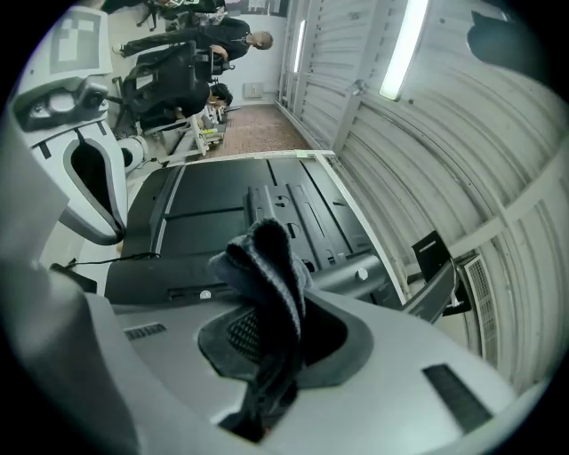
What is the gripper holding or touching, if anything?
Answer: It seems to be holding or touching a dark, folded piece of fabric.
Which has more distance from the camera: the panel at (213,218) or the point at (300,124)?
Answer: the point at (300,124)
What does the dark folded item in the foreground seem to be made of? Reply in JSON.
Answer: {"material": "fabric"}
I'd like the distance from the camera to the point at (291,131). Answer in m. Roughly is fine.
Answer: roughly 2.7 m
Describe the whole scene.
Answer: A fisheye view, turned on its side, shows a workshop-like room with ribbed, light-coloured metal surfaces and bright strip lights. A large dark panelled surface fills the middle, with pale robot parts around the edges. In the background there is a person in dark clothes near a black office chair.
